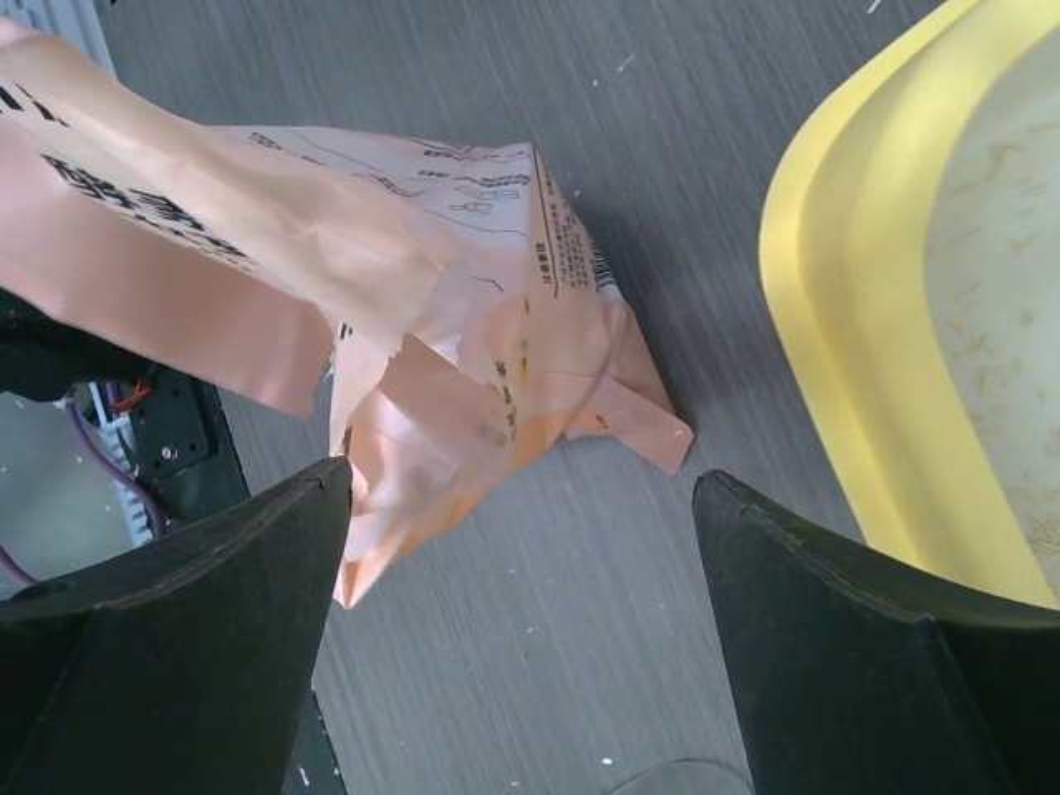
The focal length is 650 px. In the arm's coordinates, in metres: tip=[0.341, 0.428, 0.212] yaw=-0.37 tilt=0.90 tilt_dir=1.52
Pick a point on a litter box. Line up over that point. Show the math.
Litter box: at (911, 222)
Spot straight below the gripper: (661, 424)
Error right in the image ≈ 0.084 m
Error up in the image ≈ 0.058 m
Image right, in the arm's axes = (cos(yaw), sin(yaw)) = (cos(-0.37), sin(-0.37)) = (0.932, -0.362)
Image up, in the arm's axes = (-sin(yaw), cos(yaw)) = (0.362, 0.932)
Move = error right * image right + error up * image up = 0.084 * (0.932, -0.362) + 0.058 * (0.362, 0.932) = (0.099, 0.024) m
New position = tip + move = (0.341, 0.428) + (0.099, 0.024) = (0.440, 0.452) m
Distance to move = sqrt(0.099^2 + 0.024^2) = 0.102 m
Already lined up (within 0.02 m)? 0.102 >= 0.02, so no
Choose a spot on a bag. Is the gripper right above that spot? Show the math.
Bag: at (487, 338)
Spot straight below the gripper: (661, 424)
Error right in the image ≈ -0.020 m
Error up in the image ≈ 0.033 m
Image right, in the arm's axes = (cos(yaw), sin(yaw)) = (cos(-0.37), sin(-0.37)) = (0.932, -0.362)
Image up, in the arm's axes = (-sin(yaw), cos(yaw)) = (0.362, 0.932)
Move = error right * image right + error up * image up = -0.020 * (0.932, -0.362) + 0.033 * (0.362, 0.932) = (-0.007, 0.038) m
New position = tip + move = (0.341, 0.428) + (-0.007, 0.038) = (0.334, 0.466) m
Distance to move = sqrt((-0.007)^2 + 0.038^2) = 0.039 m
Lined up (within 0.02 m)? 0.039 >= 0.02, so no
